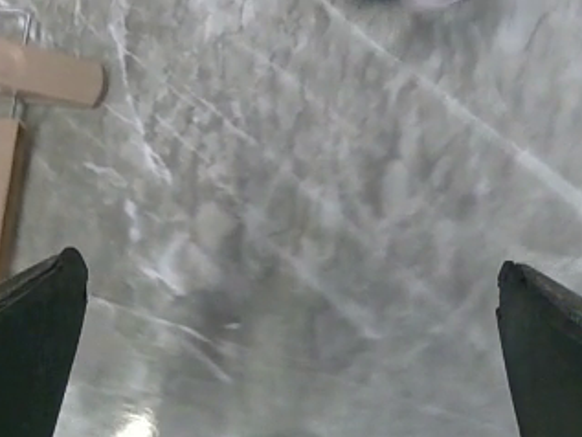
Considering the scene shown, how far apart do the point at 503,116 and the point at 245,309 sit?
147 millimetres

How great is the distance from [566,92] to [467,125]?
53 mm

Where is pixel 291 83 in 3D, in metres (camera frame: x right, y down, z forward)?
(0.000, -0.061, 0.326)

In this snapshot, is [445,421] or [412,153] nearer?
[445,421]

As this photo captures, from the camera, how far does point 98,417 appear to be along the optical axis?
11.35 inches

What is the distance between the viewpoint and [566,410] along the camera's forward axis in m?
0.108

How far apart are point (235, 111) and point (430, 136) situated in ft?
0.290

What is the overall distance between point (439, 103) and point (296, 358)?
0.132 metres

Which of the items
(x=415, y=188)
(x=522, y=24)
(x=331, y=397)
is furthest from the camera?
(x=522, y=24)

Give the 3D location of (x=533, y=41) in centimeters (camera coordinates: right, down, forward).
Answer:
(11.7, -8.5, 33.8)

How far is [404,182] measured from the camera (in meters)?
0.318

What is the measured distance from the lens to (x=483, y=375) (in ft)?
0.985

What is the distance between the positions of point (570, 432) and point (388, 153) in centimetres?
22.3

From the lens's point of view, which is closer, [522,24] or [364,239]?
[364,239]

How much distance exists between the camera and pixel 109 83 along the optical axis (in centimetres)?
32.1

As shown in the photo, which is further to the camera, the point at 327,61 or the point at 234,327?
the point at 327,61

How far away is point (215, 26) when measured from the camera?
13.00 inches

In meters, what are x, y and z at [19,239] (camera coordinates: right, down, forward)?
(-0.113, 0.009, 0.303)

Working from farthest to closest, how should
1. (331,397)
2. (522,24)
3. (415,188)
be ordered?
(522,24), (415,188), (331,397)

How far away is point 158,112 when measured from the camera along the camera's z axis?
12.56 inches

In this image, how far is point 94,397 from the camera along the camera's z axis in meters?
0.290

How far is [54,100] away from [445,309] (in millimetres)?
189

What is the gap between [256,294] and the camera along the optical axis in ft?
0.993
